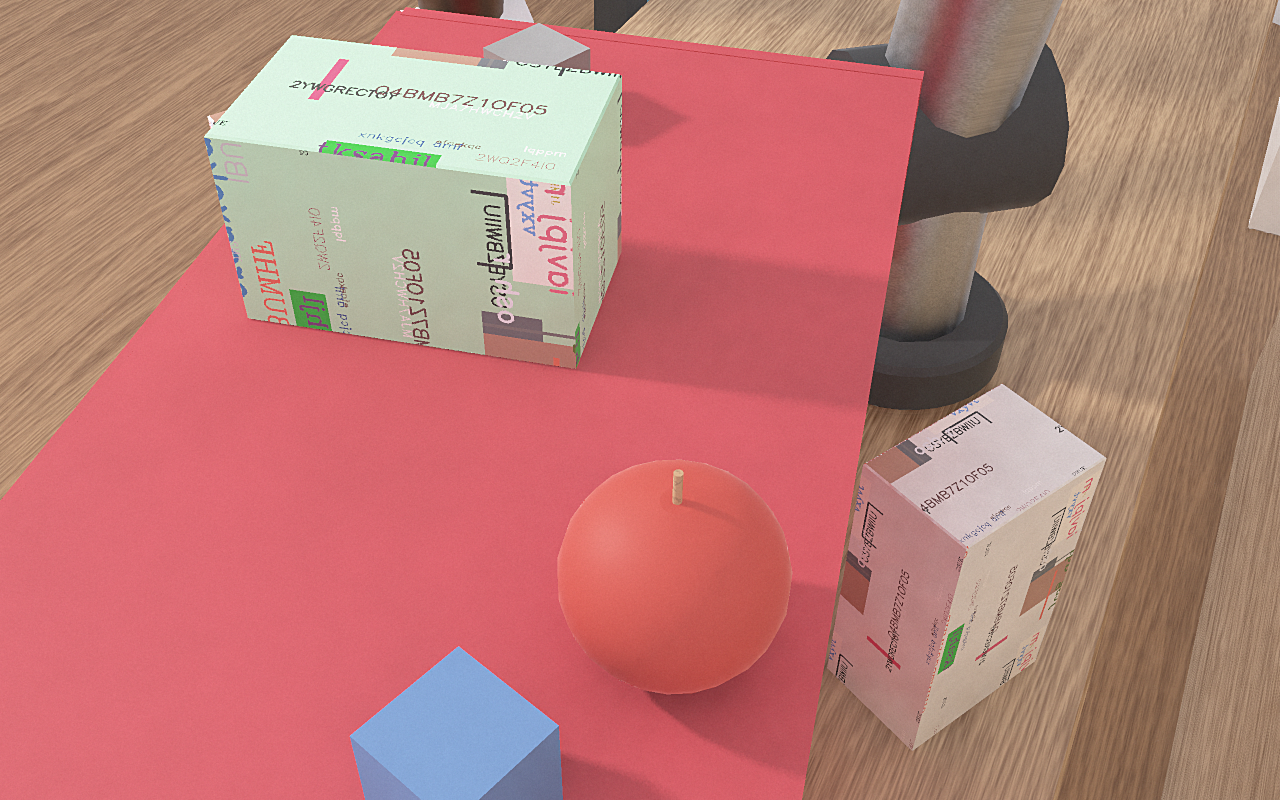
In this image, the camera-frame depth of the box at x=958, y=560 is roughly 56 cm.
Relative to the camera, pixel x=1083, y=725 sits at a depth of 159 cm.
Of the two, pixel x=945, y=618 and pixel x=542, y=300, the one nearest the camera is pixel x=542, y=300.
